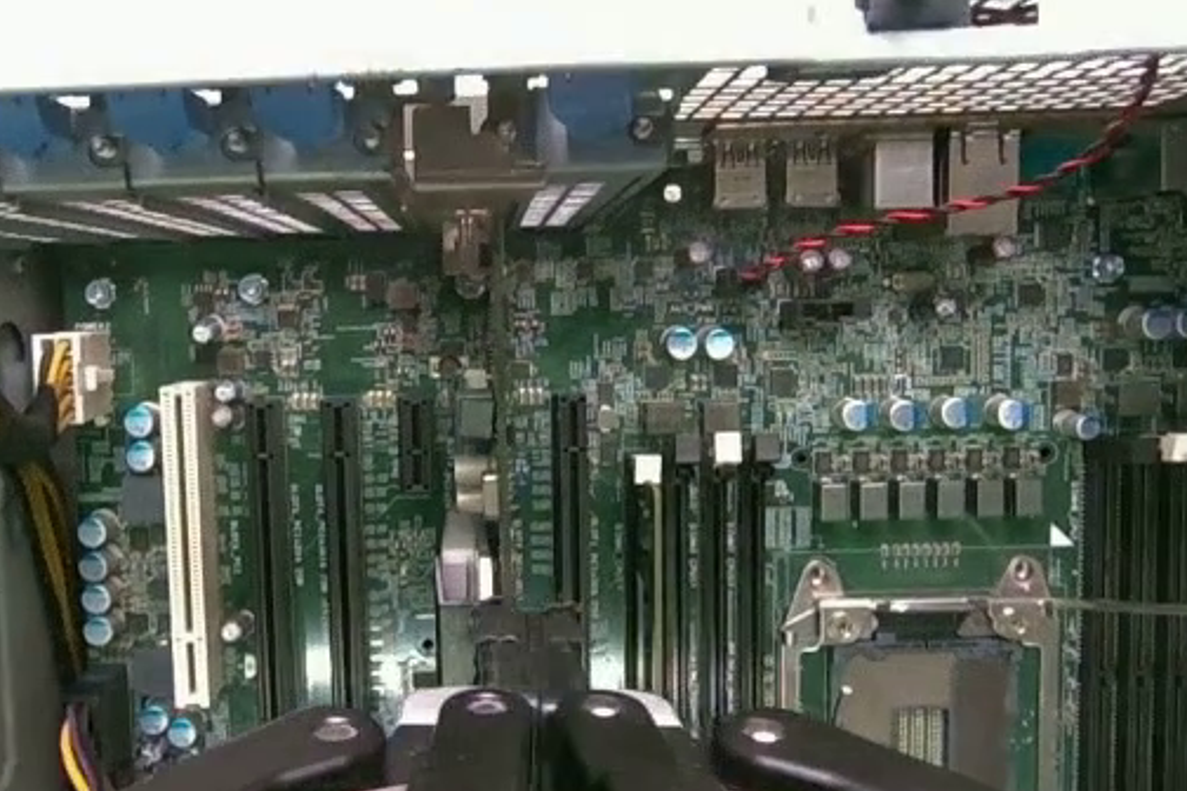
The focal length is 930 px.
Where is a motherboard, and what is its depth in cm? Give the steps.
Pixel: (743, 479)
Endpoints: (78, 477), (1105, 477)
Apparent size = 1105 − 78 = 1027 px
Real size ≈ 27.8 cm
Depth = focal length × real size / apparent size = 930 × 27.8 / 1027 = 25.2 cm
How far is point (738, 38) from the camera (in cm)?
9.8
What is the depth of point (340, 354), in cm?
25.1
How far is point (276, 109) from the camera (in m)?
0.128
